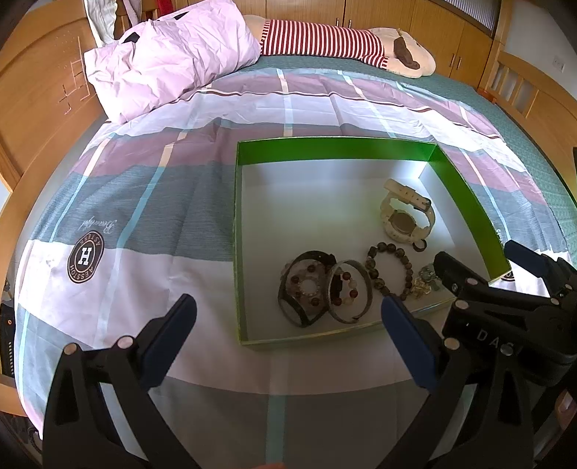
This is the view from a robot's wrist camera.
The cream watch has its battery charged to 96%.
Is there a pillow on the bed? Yes, there is a pink pillow on the bed.
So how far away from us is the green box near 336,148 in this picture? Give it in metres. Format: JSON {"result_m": 0.251}
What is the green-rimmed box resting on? A bed with a striped sheet.
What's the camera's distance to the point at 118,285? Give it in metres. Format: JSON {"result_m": 0.204}
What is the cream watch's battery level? 96%
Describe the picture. A black robot gripper reaches toward a green-rimmed white box holding a cream watch and several bracelets, on a bed with a striped sheet, a pink pillow and a long plush toy.
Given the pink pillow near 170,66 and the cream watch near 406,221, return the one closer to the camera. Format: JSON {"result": "cream watch"}
